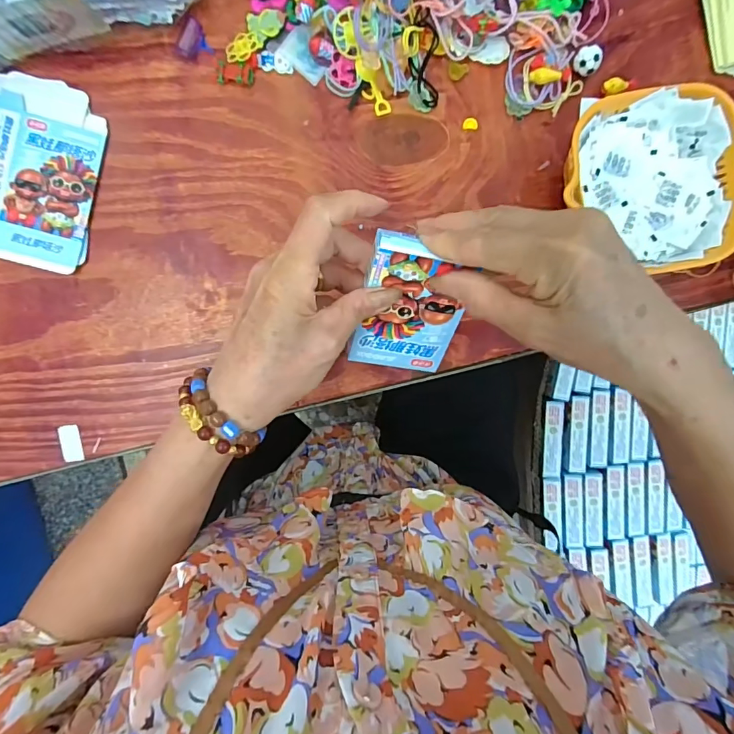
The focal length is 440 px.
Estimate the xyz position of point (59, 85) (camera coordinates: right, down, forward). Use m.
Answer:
(-0.254, -0.232, 0.364)

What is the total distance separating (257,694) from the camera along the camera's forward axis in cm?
17.7

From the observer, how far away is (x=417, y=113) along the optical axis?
38.2 cm

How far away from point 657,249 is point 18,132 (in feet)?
1.747

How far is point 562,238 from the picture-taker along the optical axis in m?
0.197

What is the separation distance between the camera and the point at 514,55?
0.382 metres

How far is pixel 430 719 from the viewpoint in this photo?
7.20 inches

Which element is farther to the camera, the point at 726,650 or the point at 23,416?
the point at 23,416

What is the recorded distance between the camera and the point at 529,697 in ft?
0.595

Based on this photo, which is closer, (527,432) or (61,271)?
(61,271)

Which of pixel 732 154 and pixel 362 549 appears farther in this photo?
pixel 732 154

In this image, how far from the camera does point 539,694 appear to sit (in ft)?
0.603

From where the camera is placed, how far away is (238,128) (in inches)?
14.82

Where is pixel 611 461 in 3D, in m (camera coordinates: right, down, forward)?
(0.289, 0.112, 0.522)

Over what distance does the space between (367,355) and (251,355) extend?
94 mm

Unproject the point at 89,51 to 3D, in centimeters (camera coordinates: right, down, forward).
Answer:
(-22.7, -25.9, 36.2)

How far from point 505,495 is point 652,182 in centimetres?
36.0

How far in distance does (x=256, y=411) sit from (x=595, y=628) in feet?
0.628

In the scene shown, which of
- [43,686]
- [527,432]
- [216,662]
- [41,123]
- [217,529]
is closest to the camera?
[216,662]

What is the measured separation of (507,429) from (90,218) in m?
0.483

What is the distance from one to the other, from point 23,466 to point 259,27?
0.430 m

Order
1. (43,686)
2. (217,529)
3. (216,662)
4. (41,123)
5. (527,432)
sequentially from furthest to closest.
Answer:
(527,432), (41,123), (217,529), (43,686), (216,662)

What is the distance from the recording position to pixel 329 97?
14.93 inches
